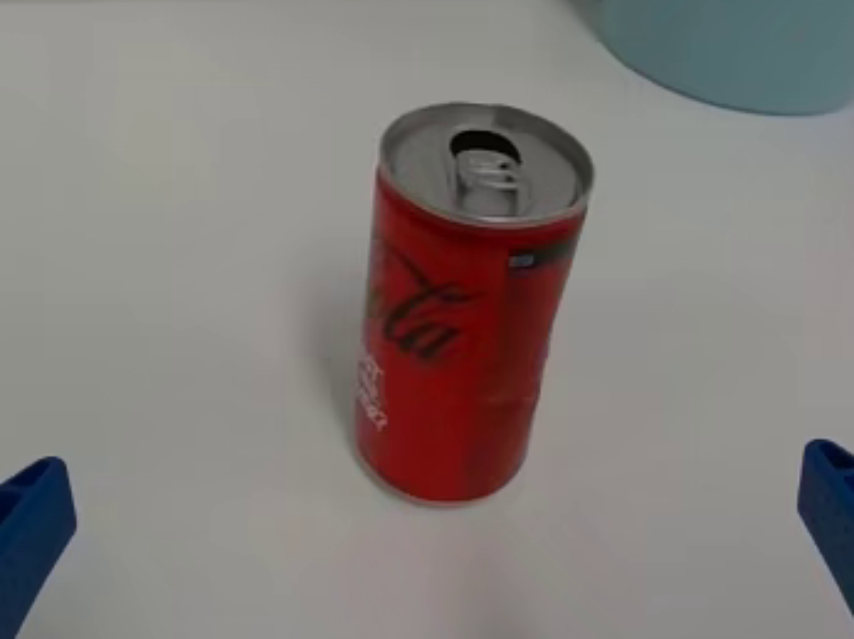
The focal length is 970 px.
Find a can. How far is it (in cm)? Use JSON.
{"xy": [472, 240], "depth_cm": 22.0}
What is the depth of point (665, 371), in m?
0.319
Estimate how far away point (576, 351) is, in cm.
32.3
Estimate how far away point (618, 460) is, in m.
0.285
